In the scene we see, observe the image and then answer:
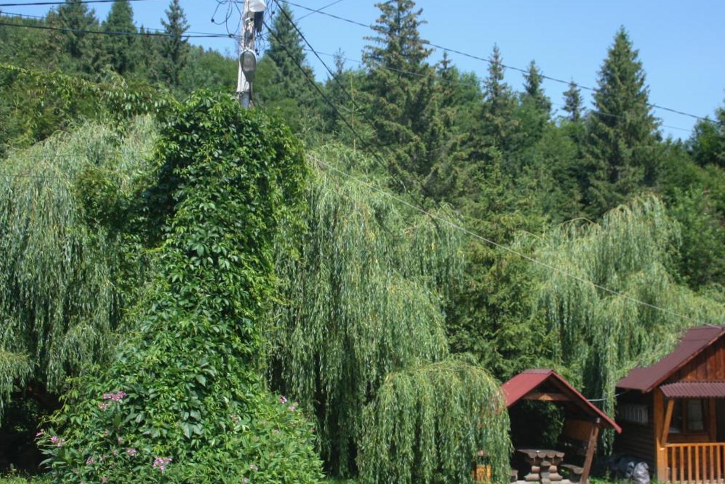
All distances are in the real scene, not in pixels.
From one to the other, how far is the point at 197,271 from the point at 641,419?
41.0 ft

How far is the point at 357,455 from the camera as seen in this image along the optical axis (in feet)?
46.8

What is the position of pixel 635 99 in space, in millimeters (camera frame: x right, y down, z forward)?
(14783, -7713, 40706)

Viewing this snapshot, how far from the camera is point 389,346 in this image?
14340 mm

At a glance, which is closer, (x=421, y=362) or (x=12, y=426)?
(x=421, y=362)

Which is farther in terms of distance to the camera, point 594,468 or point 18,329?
point 594,468

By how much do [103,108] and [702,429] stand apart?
50.6 ft

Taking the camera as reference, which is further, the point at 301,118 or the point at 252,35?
the point at 301,118

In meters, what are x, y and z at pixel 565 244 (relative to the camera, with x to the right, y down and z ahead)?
(5.47, 0.06, 20.27)

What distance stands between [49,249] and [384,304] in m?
5.96

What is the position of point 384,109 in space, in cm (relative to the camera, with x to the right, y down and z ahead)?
(107, -638, 3664)

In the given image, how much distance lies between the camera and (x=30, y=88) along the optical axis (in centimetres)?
1283

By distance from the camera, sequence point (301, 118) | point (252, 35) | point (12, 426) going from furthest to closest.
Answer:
point (301, 118) > point (12, 426) > point (252, 35)

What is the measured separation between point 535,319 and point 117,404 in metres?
12.7

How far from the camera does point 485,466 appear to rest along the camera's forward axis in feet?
47.5

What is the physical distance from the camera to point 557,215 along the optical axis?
3586 centimetres

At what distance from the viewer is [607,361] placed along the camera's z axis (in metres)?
18.3

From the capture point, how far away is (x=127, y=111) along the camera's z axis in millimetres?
13337

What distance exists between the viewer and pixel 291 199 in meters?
11.1

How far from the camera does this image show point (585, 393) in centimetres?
1936

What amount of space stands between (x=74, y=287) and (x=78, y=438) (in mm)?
5406

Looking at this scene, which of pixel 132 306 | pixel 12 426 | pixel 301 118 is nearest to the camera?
pixel 132 306

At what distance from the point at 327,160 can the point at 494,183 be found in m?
15.7
